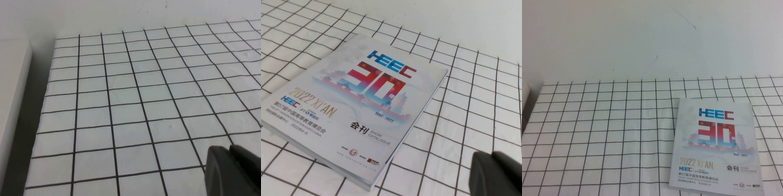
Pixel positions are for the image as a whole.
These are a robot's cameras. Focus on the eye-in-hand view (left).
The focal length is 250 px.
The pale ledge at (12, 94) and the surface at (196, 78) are 305 mm apart.
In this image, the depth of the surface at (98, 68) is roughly 453 mm.
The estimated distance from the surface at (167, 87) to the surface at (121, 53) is 137 mm.
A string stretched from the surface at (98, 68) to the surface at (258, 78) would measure 279 mm.
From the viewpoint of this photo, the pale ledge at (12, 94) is 395 mm away.
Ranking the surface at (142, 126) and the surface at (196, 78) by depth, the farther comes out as the surface at (196, 78).
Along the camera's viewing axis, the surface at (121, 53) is 495 mm out.
